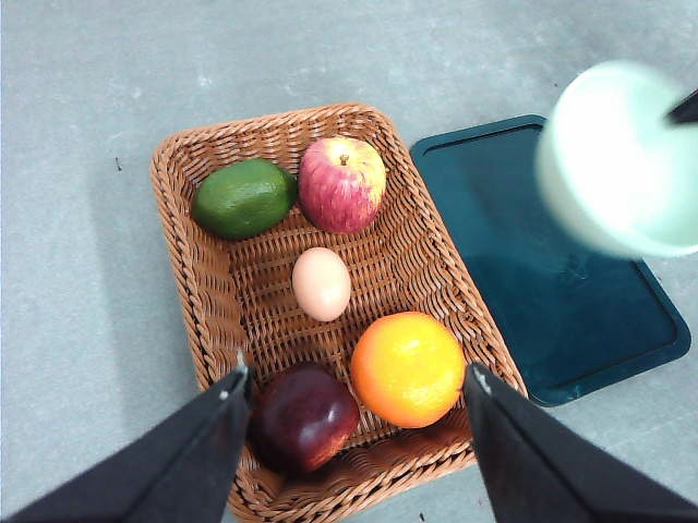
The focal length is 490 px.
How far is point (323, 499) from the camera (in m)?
0.282
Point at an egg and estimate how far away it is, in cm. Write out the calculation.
Position in the image: (321, 282)
Edges: (321, 247), (321, 320)
Apparent span = 320 - 247 = 73 px
Physical span ≈ 5.7 cm
Depth = focal length * physical span / apparent span = 490 * 5.7 / 73 = 38.3 cm
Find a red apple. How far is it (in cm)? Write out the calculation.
Position in the image: (303, 420)
Edges: (267, 464), (334, 379)
Apparent span = sqrt((334 - 267)^2 + (464 - 379)^2) = 108 px
Physical span ≈ 6.4 cm
Depth = focal length * physical span / apparent span = 490 * 6.4 / 108 = 29.0 cm
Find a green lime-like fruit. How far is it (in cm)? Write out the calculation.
Position in the image: (243, 198)
Edges: (198, 221), (290, 175)
Apparent span = sqrt((290 - 198)^2 + (221 - 175)^2) = 103 px
Physical span ≈ 8.1 cm
Depth = focal length * physical span / apparent span = 490 * 8.1 / 103 = 38.5 cm
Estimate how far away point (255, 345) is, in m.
0.379
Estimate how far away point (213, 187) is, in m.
0.371
